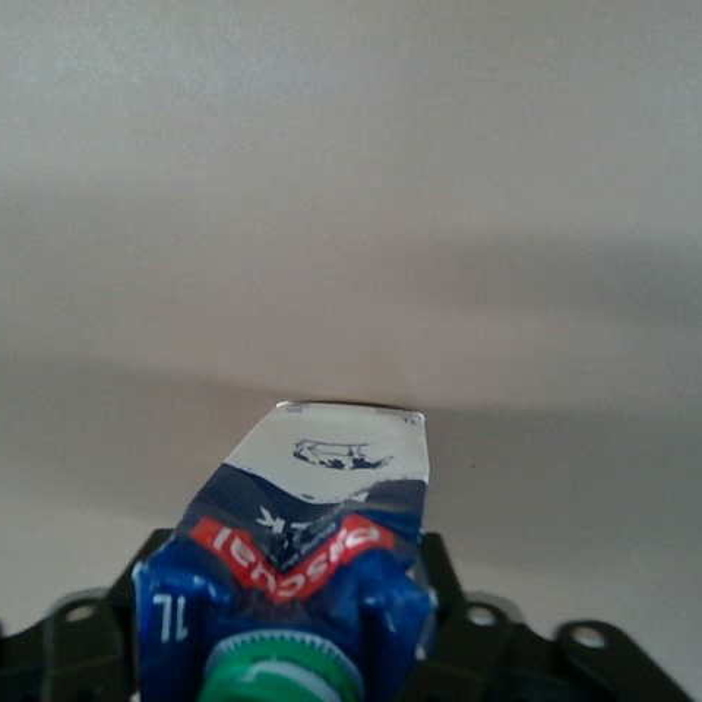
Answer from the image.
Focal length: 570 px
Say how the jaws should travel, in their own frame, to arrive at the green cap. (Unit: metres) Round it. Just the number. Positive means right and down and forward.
(-0.01, 0.00, -0.04)
